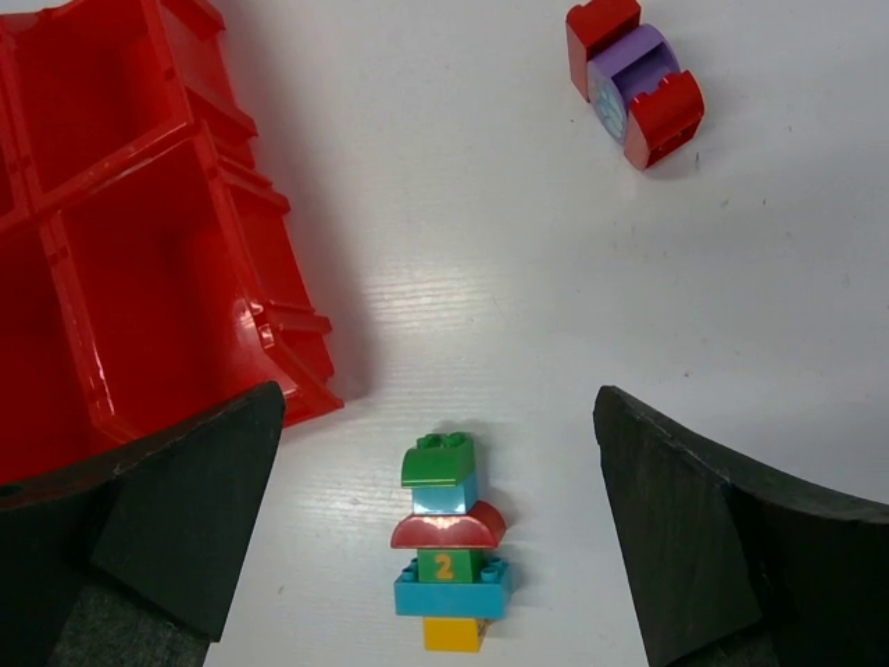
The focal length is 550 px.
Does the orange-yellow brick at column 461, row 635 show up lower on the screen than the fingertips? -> yes
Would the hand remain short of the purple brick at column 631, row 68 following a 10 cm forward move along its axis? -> yes
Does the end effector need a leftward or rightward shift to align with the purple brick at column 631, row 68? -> right
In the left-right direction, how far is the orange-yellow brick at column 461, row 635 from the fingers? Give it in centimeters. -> right by 0.9 cm
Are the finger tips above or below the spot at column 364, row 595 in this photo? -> above
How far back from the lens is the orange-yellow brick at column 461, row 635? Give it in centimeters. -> around 30.7 cm
